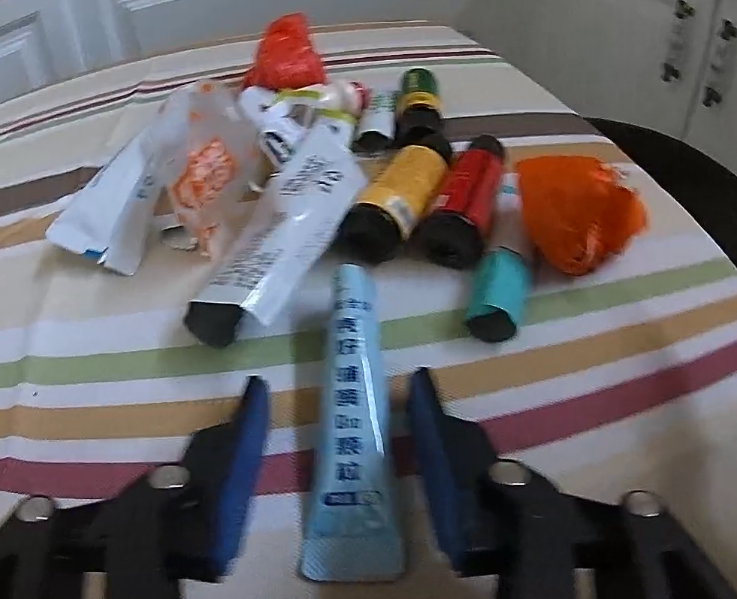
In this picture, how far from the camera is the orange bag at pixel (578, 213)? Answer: About 13.8 cm
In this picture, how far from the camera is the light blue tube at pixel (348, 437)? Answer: About 11.1 cm
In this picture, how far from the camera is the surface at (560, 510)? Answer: About 7.0 cm
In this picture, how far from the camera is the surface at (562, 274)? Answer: About 16.0 cm
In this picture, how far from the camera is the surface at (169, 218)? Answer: About 18.7 cm
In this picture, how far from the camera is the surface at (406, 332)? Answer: About 14.5 cm
